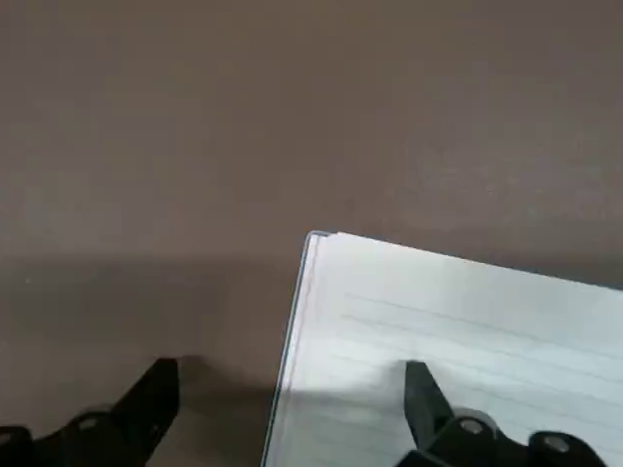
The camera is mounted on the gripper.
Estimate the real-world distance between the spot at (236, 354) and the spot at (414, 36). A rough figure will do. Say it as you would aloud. Fourteen centimetres
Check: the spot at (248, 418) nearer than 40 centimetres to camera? Yes
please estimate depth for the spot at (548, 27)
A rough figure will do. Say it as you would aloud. Fifteen centimetres
